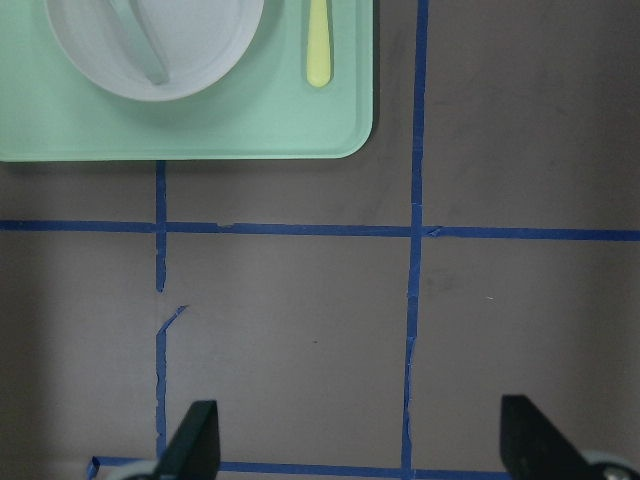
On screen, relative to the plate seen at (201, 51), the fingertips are lower.
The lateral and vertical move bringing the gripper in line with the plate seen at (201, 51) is 127 millimetres to the left and 206 millimetres up.
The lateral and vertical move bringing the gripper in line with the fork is 18 millimetres to the left and 209 millimetres up.
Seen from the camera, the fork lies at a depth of 425 millimetres.
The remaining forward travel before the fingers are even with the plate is 293 millimetres.
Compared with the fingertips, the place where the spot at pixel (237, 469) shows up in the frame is lower.
